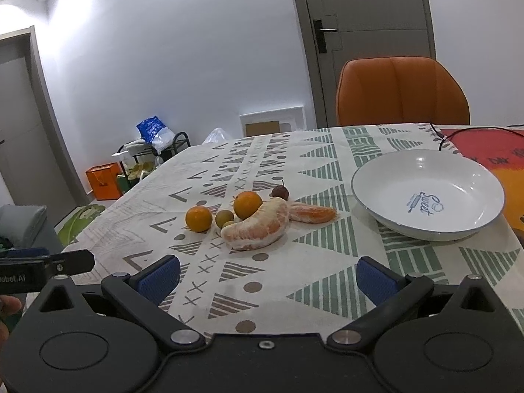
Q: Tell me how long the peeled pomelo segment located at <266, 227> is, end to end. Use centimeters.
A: Somewhere around 8 cm.
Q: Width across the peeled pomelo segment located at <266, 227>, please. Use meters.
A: Best guess: 0.04 m.
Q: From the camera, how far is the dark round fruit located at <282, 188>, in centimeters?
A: Somewhere near 40 cm.
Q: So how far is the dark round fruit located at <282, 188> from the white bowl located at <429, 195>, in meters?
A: Somewhere around 0.21 m.
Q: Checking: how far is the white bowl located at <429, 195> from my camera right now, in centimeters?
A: That's 33 cm.
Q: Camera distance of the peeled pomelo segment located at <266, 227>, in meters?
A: 0.32 m or so.
